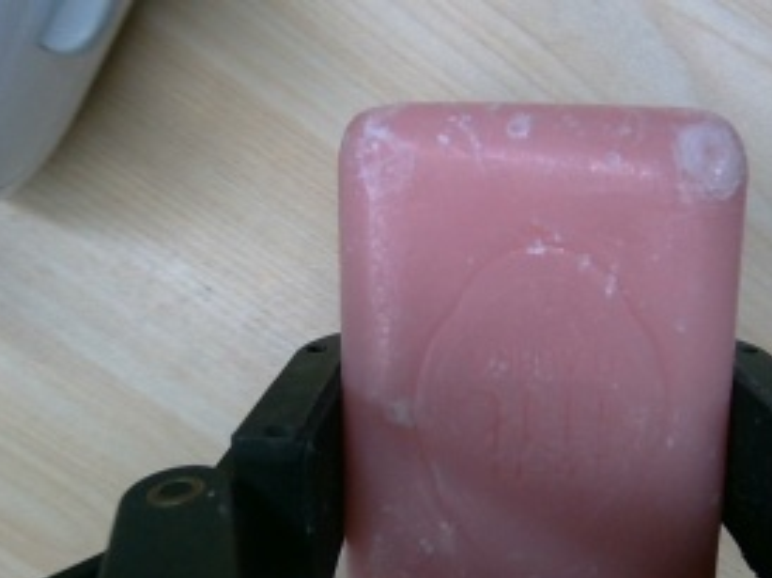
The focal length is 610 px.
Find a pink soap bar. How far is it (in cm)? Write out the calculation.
Position in the image: (542, 218)
Endpoints: (345, 383), (728, 383)
Size in pixels = 728 - 345 = 383 px
Actual size ≈ 4.8 cm
Depth = focal length * actual size / size in pixels = 610 * 4.8 / 383 = 7.6 cm
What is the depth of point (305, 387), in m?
0.079
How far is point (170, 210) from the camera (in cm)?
15.5
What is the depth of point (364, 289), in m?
0.073
